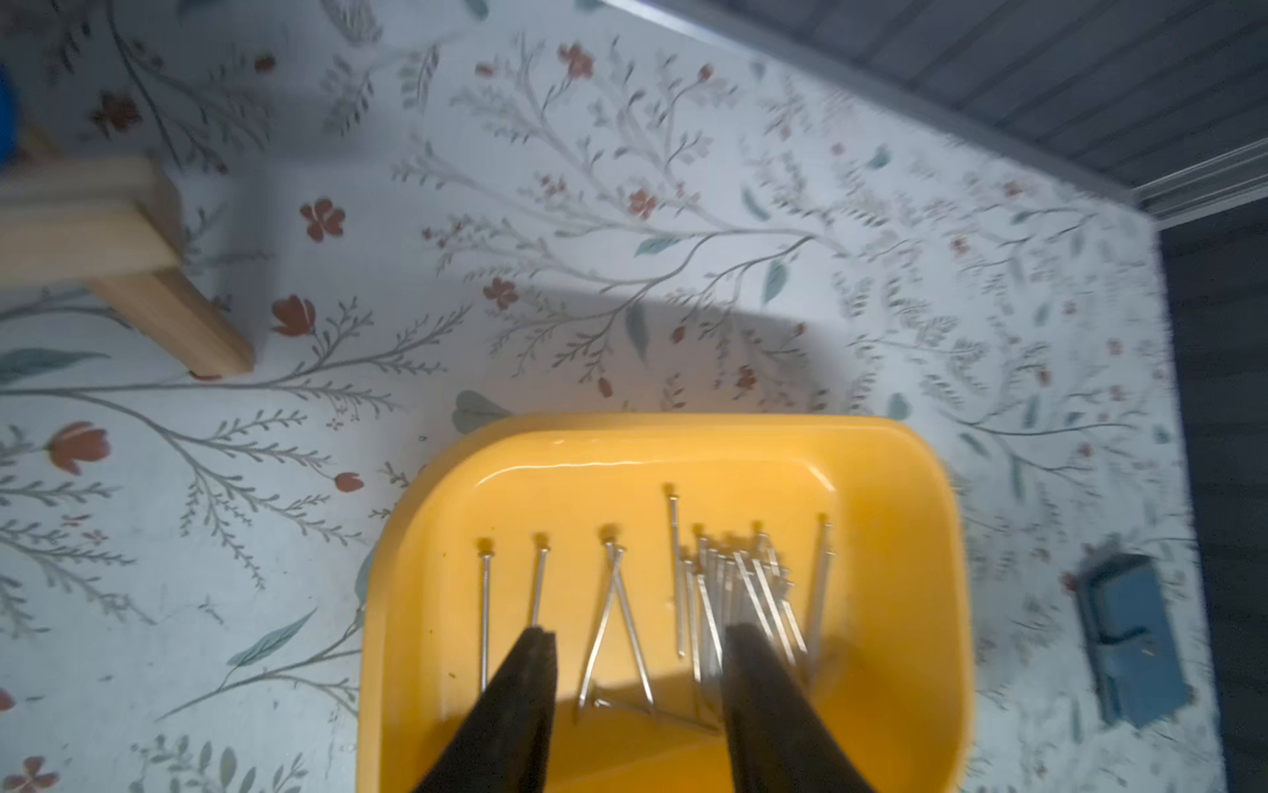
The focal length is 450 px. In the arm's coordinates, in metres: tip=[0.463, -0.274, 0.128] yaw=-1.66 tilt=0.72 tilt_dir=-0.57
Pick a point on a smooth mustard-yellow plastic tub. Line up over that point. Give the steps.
Smooth mustard-yellow plastic tub: pixel (565, 477)
Going straight down, the gripper lands at: (538, 555)
Gap right in the image ≈ 0.011 m
Gap up in the image ≈ 0.032 m
Image right, in the arm's axes = (cos(yaw), sin(yaw)) = (cos(-1.66), sin(-1.66)) = (-0.089, -0.996)
Image up, in the arm's axes = (-sin(yaw), cos(yaw)) = (0.996, -0.089)
Move = gap right × image right + gap up × image up = 0.011 × (-0.089, -0.996) + 0.032 × (0.996, -0.089) = (0.031, -0.014) m
New position = tip + move = (0.463, -0.274) + (0.031, -0.014) = (0.494, -0.288) m
Distance to move = √(0.031² + (-0.014)²) = 0.034 m
Lined up before the move (within 0.02 m)? 0.034 ≥ 0.02, so no
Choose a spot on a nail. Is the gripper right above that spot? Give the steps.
Nail: pixel (614, 576)
Going straight down, the gripper lands at: (538, 555)
Gap right in the image ≈ 0.035 m
Gap up in the image ≈ -0.010 m
Image right, in the arm's axes = (cos(yaw), sin(yaw)) = (cos(-1.66), sin(-1.66)) = (-0.089, -0.996)
Image up, in the arm's axes = (-sin(yaw), cos(yaw)) = (0.996, -0.089)
Move = gap right × image right + gap up × image up = 0.035 × (-0.089, -0.996) + (-0.010) × (0.996, -0.089) = (-0.013, -0.034) m
New position = tip + move = (0.463, -0.274) + (-0.013, -0.034) = (0.450, -0.308) m
Distance to move = √((-0.013)² + (-0.034)²) = 0.036 m
Lined up (within 0.02 m)? 0.036 ≥ 0.02, so no
